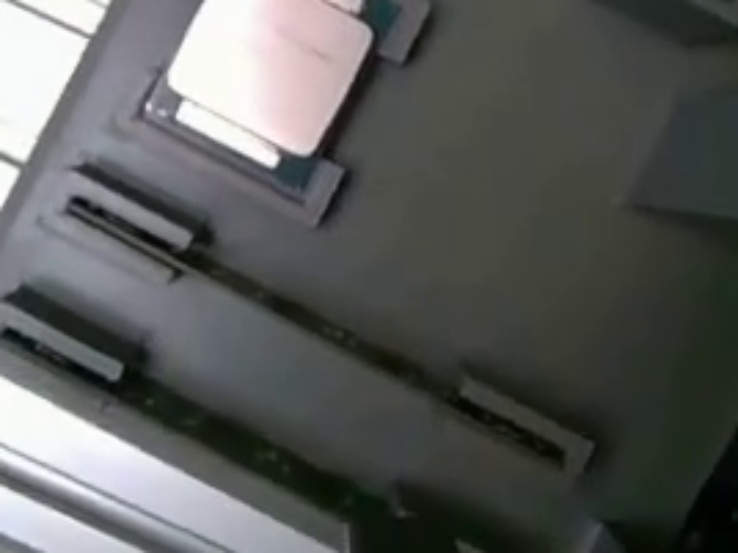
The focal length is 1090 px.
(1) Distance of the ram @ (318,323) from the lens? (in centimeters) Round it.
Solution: ~28 centimeters.
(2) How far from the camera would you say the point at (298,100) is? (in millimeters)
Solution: ~267 millimeters.
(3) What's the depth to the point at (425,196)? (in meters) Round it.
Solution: ~0.28 meters.
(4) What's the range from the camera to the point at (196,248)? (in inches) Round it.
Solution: ~11 inches.
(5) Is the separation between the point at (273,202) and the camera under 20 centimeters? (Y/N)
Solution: N.
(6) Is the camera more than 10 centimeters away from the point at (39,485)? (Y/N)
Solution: Y.
